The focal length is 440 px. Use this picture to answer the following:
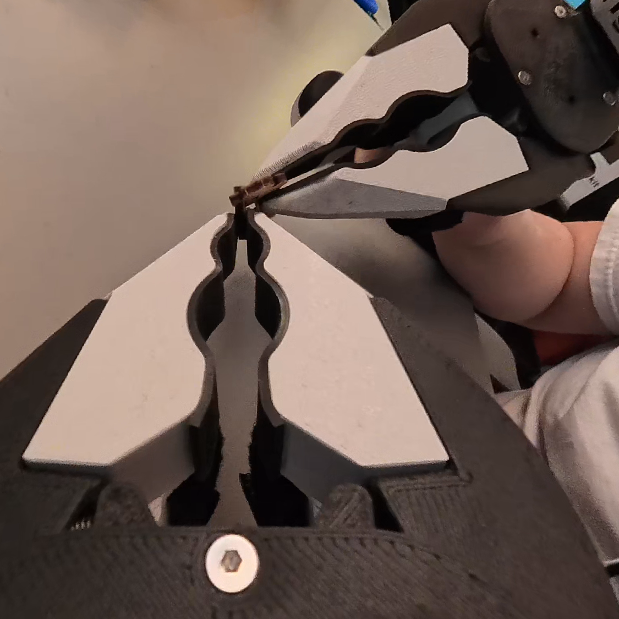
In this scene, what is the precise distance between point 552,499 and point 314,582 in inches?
1.40

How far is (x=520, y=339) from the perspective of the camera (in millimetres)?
737

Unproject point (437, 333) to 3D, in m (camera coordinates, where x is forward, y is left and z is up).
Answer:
(0.327, -0.083, -0.013)

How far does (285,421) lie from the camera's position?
0.240ft

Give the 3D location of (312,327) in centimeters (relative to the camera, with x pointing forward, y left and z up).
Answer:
(9.0, 0.0, -0.3)

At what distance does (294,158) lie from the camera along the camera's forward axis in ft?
0.459

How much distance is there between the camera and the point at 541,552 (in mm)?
64

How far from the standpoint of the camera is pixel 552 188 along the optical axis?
0.584ft

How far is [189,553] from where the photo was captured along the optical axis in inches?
2.10

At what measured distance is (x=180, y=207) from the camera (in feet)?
0.668

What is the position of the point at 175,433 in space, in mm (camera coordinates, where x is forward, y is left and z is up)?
(69, 22, -19)

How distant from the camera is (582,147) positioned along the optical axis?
0.181 metres

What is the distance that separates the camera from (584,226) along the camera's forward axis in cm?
38.7
